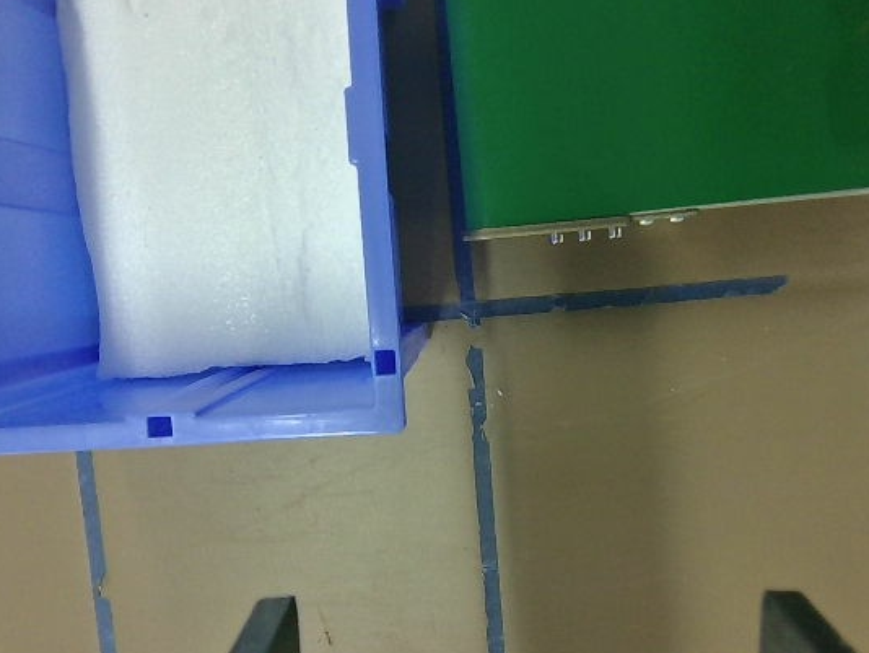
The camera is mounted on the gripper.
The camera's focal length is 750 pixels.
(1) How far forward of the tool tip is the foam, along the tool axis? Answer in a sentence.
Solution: Ignoring sideways offset, the foam is ahead of the fingertips along the approach axis by 0.260 m.
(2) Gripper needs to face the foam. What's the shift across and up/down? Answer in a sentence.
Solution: For a straight-on approach to the foam, shift the end effector 0.152 m to the left and 0.181 m up.
